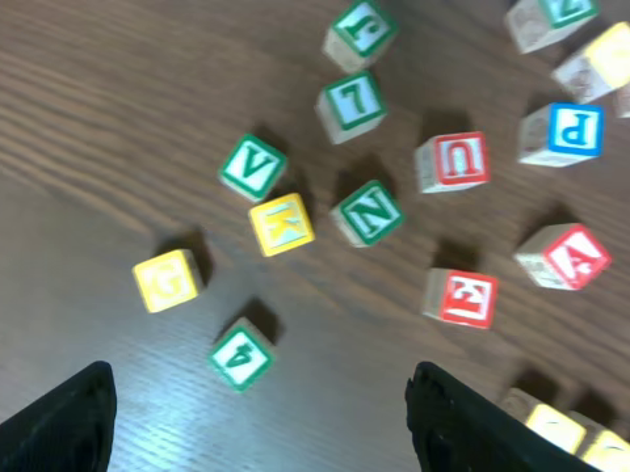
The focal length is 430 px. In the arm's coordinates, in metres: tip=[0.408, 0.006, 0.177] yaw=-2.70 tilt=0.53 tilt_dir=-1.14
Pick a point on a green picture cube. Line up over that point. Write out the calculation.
Green picture cube: pixel (252, 168)
Going straight down, the gripper lands at: (254, 308)
Error right in the image ≈ -0.002 m
Error up in the image ≈ 0.084 m
Image right, in the arm's axes = (cos(yaw), sin(yaw)) = (cos(-2.70), sin(-2.70)) = (-0.904, -0.427)
Image up, in the arm's axes = (-sin(yaw), cos(yaw)) = (0.427, -0.904)
Move = error right × image right + error up × image up = -0.002 × (-0.904, -0.427) + 0.084 × (0.427, -0.904) = (0.038, -0.075) m
New position = tip + move = (0.408, 0.006) + (0.038, -0.075) = (0.446, -0.069) m
Length of the move = √(0.038² + (-0.075)²) = 0.084 m
Lined up already (within 0.02 m)? 0.084 ≥ 0.02, so no
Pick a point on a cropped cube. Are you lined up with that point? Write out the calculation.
Cropped cube: pixel (452, 157)
Going straight down, the gripper lands at: (254, 308)
Error right in the image ≈ 0.115 m
Error up in the image ≈ 0.092 m
Image right, in the arm's axes = (cos(yaw), sin(yaw)) = (cos(-2.70), sin(-2.70)) = (-0.904, -0.427)
Image up, in the arm's axes = (-sin(yaw), cos(yaw)) = (0.427, -0.904)
Move = error right × image right + error up × image up = 0.115 × (-0.904, -0.427) + 0.092 × (0.427, -0.904) = (-0.065, -0.132) m
New position = tip + move = (0.408, 0.006) + (-0.065, -0.132) = (0.343, -0.126) m
Length of the move = √((-0.065)² + (-0.132)²) = 0.147 m
Lined up (within 0.02 m)? 0.147 ≥ 0.02, so no
